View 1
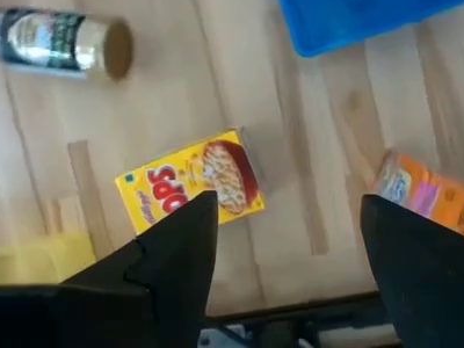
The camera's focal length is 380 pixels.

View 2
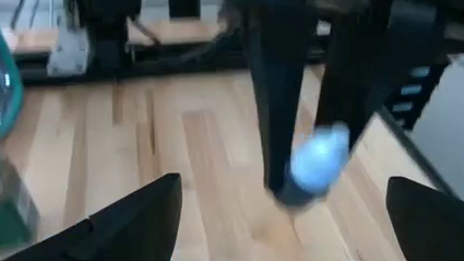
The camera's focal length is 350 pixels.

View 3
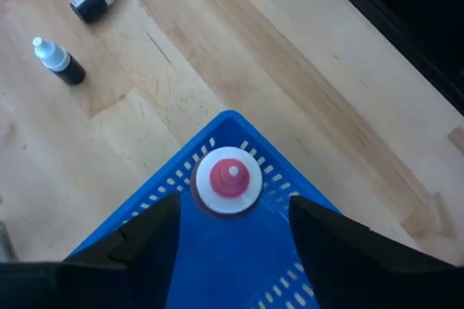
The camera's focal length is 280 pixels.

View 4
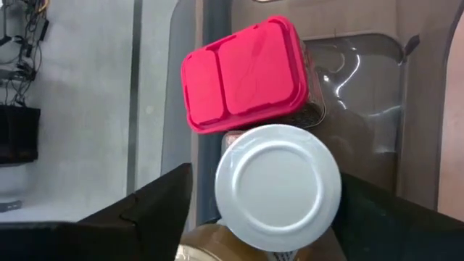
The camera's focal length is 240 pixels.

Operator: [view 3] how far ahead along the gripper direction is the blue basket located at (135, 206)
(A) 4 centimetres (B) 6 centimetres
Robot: A
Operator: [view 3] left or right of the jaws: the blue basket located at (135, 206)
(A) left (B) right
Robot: A
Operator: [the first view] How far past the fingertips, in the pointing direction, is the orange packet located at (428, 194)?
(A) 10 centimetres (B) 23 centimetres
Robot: A
